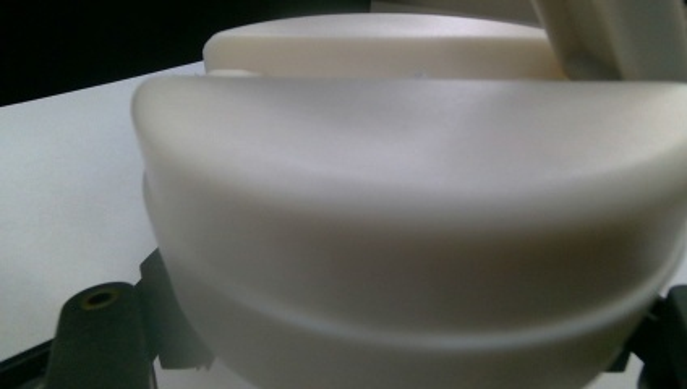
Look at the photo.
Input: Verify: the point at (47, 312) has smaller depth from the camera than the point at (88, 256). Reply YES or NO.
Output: YES
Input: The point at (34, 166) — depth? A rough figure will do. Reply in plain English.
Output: Measured from the camera, the point at (34, 166) is 24 centimeters away.
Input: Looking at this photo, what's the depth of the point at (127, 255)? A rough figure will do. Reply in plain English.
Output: The point at (127, 255) is at a depth of 18 centimeters.
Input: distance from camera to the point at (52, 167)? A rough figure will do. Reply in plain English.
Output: The distance from the camera to the point at (52, 167) is 24 centimeters.
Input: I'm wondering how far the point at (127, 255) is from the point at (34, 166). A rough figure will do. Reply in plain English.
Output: As the crow flies, the point at (34, 166) to the point at (127, 255) is 13 centimeters.
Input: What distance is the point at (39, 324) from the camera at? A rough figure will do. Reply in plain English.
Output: From where the picture was taken, the point at (39, 324) is about 14 centimeters away.
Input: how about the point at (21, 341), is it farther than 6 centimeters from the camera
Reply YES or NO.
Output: YES
